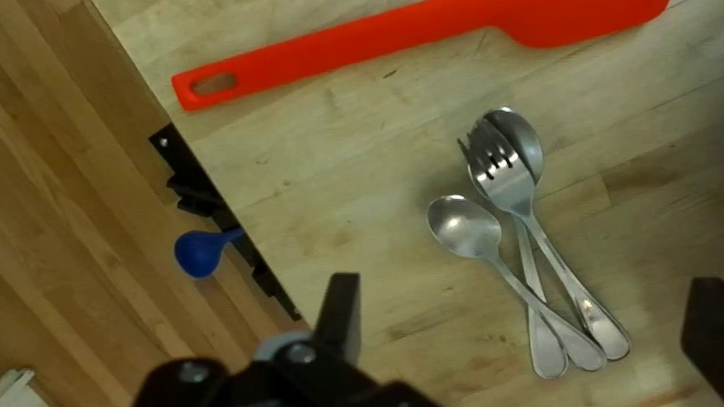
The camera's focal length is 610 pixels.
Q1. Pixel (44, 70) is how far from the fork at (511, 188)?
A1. 48.0 in

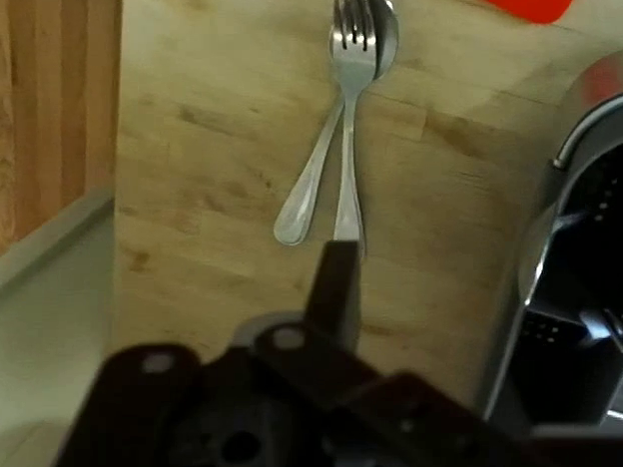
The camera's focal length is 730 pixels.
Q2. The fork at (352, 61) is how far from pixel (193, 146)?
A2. 5.3 in

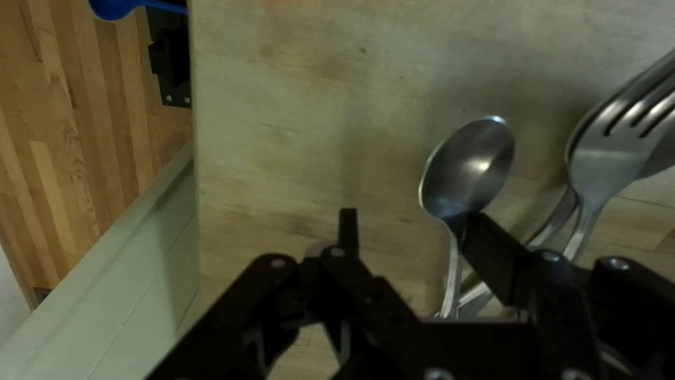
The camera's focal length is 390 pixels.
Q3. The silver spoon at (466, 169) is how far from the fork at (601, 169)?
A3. 1.8 in

